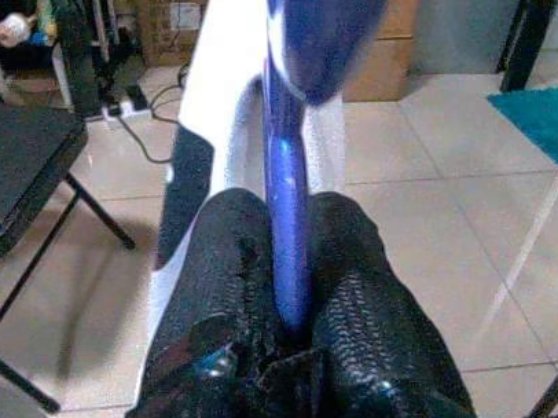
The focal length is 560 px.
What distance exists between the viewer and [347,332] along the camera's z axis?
64mm

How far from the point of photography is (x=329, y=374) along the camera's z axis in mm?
63

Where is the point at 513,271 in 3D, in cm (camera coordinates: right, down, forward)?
(49.1, 12.9, 119.4)

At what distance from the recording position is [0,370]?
3.045ft

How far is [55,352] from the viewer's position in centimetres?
104.8

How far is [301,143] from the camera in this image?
71 mm

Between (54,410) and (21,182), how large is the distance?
0.408 metres

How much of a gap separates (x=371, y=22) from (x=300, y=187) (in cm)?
2.1

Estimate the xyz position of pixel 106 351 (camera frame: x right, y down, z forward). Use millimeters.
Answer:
(-330, 271, 1050)

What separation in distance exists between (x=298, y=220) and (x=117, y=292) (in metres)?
1.141

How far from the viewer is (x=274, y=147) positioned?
0.071m

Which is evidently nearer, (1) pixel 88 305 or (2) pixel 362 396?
(2) pixel 362 396

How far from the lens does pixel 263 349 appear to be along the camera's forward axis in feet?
0.202

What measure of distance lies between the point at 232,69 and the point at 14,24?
55.84 inches

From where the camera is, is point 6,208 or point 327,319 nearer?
point 327,319

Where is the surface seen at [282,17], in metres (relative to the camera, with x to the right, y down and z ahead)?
(0.000, -0.022, 0.061)

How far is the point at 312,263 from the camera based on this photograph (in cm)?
7.3

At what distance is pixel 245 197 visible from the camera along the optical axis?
87 millimetres

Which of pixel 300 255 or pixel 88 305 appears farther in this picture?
pixel 88 305
